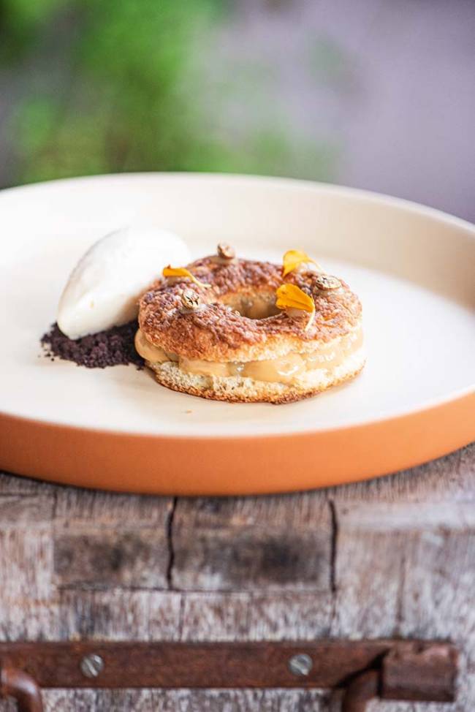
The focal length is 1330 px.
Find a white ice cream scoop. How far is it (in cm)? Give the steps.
Pixel: (115, 278)
Edges: (60, 328), (169, 232)
Apparent span = √((169 − 60)² + (328 − 232)²) = 145 px
True span ≈ 5.9 cm
Distance from the camera = focal length × true span / apparent span = 1330 × 5.9 / 145 = 54.1 cm
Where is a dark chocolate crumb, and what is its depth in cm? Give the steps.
Pixel: (95, 347)
Edges: (42, 345), (134, 348)
Apparent span = √((134 − 42)² + (348 − 345)²) = 92 px
True span ≈ 3.6 cm
Distance from the camera = focal length × true span / apparent span = 1330 × 3.6 / 92 = 52.0 cm
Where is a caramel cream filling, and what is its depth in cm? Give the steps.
Pixel: (262, 367)
Edges: (146, 360), (361, 345)
Apparent span = √((361 − 146)² + (360 − 345)²) = 216 px
True span ≈ 7.8 cm
Distance from the camera = focal length × true span / apparent span = 1330 × 7.8 / 216 = 48.0 cm
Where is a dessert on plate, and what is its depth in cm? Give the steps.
Pixel: (251, 330)
Edges: (139, 325), (361, 332)
Apparent span = √((361 − 139)² + (332 − 325)²) = 222 px
True span ≈ 8.2 cm
Distance from the camera = focal length × true span / apparent span = 1330 × 8.2 / 222 = 49.1 cm
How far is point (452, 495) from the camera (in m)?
0.446
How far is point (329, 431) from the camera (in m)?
0.430
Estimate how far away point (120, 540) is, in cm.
43.0
